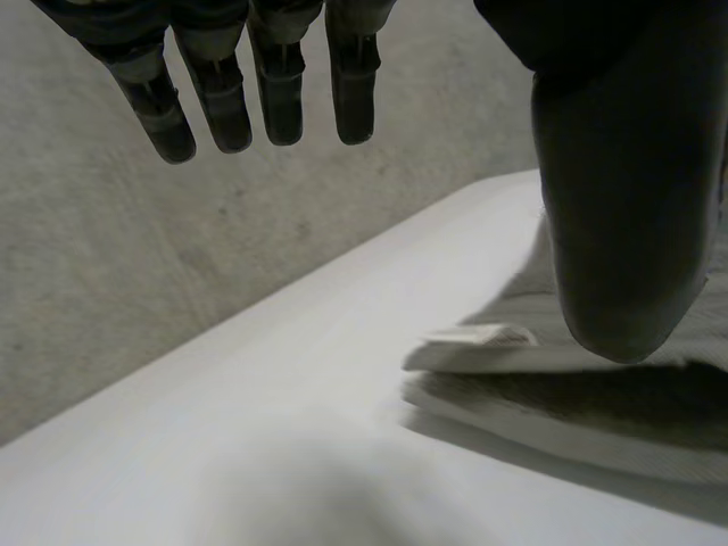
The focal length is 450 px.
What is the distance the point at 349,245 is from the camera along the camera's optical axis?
0.811 m

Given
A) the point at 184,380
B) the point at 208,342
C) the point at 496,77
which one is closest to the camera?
the point at 184,380

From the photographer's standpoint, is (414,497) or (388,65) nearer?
(414,497)

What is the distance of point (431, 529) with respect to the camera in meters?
0.207

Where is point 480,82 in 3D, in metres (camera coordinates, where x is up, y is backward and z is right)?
(0.433, -0.990, 0.257)

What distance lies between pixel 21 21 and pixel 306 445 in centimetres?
61.0

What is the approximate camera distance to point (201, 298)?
66.7 cm

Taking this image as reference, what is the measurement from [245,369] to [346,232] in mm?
392

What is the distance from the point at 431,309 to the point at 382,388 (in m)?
0.126

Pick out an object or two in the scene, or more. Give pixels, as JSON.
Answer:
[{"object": "small white label", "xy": [478, 337]}]

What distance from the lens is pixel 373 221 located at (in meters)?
0.840

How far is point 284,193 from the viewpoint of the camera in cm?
73.7

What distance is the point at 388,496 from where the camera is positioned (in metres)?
0.235

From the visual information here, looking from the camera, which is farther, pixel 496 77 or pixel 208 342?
pixel 496 77

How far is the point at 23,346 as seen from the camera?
0.547 meters

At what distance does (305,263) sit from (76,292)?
33.4cm

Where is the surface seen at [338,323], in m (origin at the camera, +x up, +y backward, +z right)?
(-0.052, -0.496, -0.030)

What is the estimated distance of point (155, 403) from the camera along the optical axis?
47.7cm
